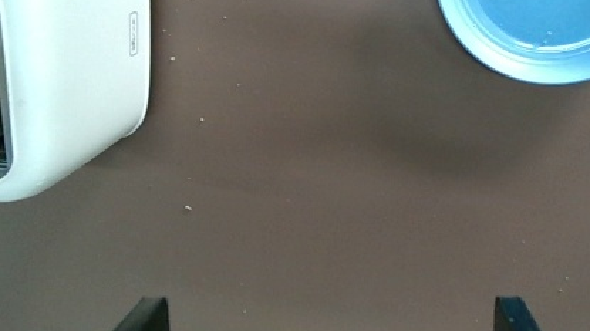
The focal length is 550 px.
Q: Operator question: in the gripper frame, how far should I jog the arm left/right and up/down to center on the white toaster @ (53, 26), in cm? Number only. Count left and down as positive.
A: [19.9, -9.4]
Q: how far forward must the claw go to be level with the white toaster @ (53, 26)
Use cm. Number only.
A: 20.6
